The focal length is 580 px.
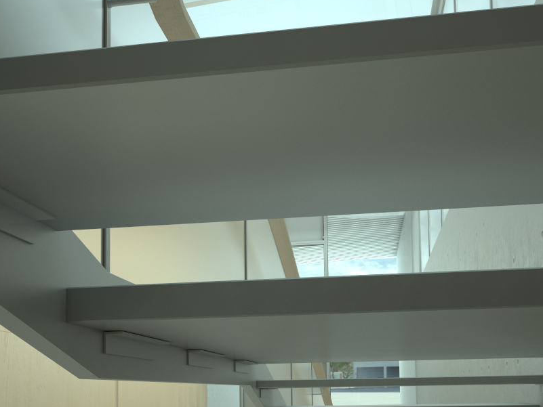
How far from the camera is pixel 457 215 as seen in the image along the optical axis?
6.18 m

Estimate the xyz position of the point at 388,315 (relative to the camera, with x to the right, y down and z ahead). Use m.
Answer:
(0.22, 0.21, 1.07)

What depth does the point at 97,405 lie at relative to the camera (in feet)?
25.1

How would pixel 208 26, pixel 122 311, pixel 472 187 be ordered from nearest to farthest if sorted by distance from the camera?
pixel 472 187 → pixel 122 311 → pixel 208 26

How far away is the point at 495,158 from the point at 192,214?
0.51 meters

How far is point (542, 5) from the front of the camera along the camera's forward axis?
588 millimetres

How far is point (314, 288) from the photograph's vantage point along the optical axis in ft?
3.48

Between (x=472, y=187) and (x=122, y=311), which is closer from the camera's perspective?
(x=472, y=187)

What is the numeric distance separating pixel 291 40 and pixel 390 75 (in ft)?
0.34

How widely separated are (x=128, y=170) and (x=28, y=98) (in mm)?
207

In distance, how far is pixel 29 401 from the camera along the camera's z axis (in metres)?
6.15

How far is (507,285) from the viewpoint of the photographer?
1004 millimetres

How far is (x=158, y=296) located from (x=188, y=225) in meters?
0.94

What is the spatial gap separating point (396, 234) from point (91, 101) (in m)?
12.7

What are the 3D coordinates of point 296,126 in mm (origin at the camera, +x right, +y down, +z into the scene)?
(31, -87, 735)

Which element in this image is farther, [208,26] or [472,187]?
[208,26]

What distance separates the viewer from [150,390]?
9439 millimetres

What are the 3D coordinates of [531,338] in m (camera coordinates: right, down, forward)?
(0.75, 0.38, 1.60)

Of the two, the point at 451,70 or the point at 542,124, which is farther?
the point at 542,124

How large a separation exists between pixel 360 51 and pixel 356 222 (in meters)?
12.8

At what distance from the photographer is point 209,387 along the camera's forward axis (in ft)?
41.6

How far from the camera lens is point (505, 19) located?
1.93ft

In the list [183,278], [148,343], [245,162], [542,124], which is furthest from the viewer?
[183,278]
